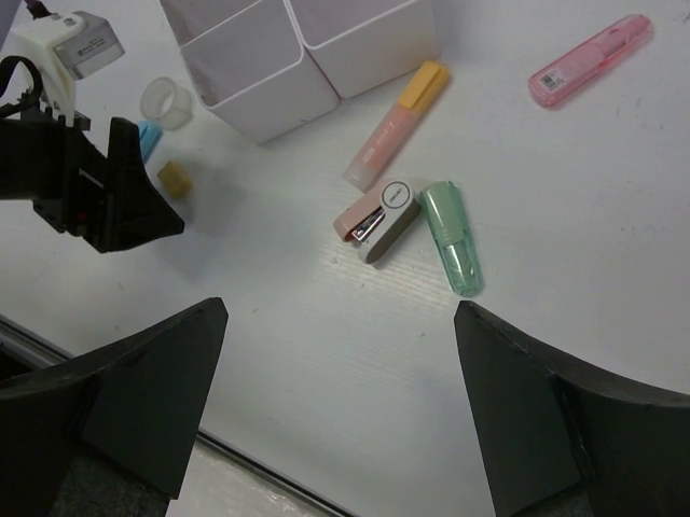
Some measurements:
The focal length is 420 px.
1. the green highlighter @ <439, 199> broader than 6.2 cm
No.
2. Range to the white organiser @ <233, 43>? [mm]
It's about 331 mm away.
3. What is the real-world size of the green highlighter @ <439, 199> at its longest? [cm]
It comes to about 8.6 cm.
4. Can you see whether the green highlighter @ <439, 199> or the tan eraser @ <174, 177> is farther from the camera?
The tan eraser, it's more distant.
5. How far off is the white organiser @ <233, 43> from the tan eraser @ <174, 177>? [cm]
Close to 14.5 cm.
